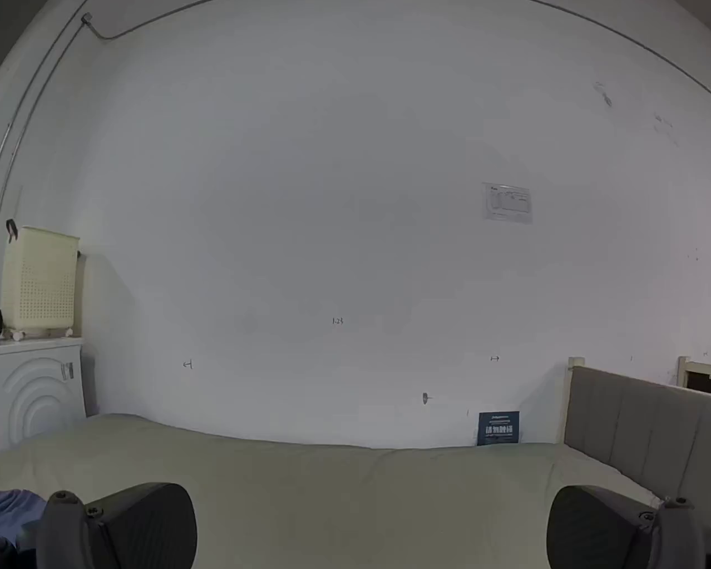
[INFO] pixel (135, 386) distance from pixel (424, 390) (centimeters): 129
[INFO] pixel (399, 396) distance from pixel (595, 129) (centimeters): 167
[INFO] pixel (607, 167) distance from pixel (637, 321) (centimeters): 78
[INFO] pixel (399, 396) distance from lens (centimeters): 112
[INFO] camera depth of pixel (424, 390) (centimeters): 112
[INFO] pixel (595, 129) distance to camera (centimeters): 122
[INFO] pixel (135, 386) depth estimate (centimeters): 119
